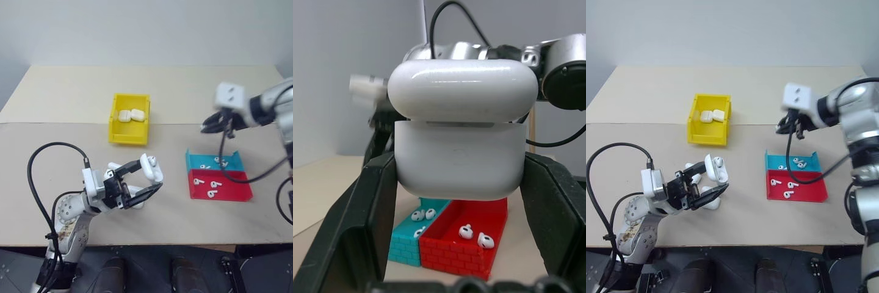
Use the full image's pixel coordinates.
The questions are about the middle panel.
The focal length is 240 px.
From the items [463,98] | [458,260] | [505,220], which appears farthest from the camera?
[505,220]

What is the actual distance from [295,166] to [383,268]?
0.820m

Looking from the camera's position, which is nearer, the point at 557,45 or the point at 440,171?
the point at 440,171

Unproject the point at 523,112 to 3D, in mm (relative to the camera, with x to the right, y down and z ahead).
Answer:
(28, -11, 81)

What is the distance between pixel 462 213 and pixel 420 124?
0.967ft

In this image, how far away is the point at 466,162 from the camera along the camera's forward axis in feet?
0.293

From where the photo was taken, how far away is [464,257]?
23.2cm

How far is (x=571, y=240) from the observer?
0.061 meters

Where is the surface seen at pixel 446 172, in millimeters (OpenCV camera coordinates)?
(3, 10, 90)

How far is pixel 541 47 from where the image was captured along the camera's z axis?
0.291m

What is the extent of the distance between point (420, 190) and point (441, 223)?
228mm

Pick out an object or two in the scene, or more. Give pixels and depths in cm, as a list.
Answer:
- white case [459, 141]: 8.9 cm

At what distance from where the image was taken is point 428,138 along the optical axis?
0.090 m

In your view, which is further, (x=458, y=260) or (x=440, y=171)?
(x=458, y=260)

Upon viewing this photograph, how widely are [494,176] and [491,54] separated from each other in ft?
0.775

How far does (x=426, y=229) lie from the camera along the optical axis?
0.274m

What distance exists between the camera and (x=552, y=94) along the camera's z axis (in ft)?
0.931

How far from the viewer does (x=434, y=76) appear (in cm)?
7.6
